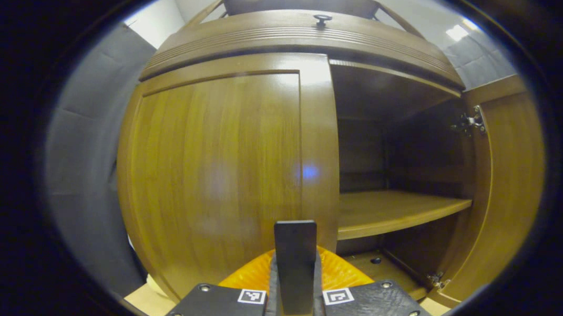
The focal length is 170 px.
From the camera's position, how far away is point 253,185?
0.139 m

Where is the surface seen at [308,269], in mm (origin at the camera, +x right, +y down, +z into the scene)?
(17, 88, 91)

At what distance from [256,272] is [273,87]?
17.6cm

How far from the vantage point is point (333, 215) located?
13.1 centimetres

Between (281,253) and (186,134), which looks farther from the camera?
(186,134)

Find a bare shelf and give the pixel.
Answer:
(394,210)

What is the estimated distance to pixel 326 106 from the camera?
0.475 feet

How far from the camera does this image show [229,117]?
0.148m

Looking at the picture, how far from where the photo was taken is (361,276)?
6.9 centimetres

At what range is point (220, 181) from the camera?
0.141 metres

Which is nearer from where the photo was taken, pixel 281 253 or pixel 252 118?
pixel 281 253

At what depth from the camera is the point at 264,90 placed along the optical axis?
0.495ft

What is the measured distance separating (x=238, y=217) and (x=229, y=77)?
0.522 feet

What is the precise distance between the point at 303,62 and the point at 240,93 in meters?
0.078

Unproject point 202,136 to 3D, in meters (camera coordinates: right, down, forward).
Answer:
(-0.075, -0.023, 0.147)

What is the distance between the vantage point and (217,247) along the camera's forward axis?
13.3 centimetres

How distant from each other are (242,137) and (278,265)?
0.396ft
